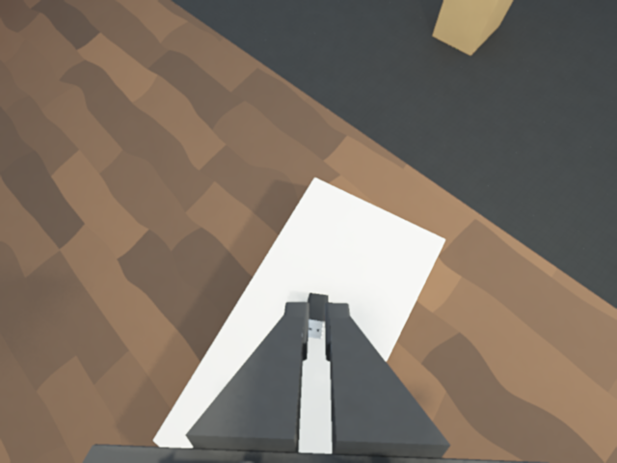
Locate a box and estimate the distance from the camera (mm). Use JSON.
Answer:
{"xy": [322, 261], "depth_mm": 206}

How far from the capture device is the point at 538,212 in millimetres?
953

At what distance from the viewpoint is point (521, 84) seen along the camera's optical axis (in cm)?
110.1

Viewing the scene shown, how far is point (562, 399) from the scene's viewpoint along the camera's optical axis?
0.18 m

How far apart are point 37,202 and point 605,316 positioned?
52.0 cm

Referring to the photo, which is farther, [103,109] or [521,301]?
[103,109]

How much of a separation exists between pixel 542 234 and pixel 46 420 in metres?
1.26

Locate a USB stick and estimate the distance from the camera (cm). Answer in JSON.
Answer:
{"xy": [316, 313], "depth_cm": 18.7}

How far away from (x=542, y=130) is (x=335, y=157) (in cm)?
122.1

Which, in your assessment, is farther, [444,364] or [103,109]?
[103,109]

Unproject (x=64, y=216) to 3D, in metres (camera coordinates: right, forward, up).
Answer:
(-0.252, 0.275, 0.015)

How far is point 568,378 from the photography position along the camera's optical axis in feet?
0.60

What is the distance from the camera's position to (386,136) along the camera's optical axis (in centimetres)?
111.6

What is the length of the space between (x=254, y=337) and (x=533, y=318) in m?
0.21

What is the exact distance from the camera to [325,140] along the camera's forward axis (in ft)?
0.85

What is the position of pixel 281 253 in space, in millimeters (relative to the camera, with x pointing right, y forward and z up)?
(-21, 213, -17)

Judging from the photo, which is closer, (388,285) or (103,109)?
(388,285)

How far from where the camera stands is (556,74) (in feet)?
3.58

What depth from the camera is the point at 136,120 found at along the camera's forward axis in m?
0.30
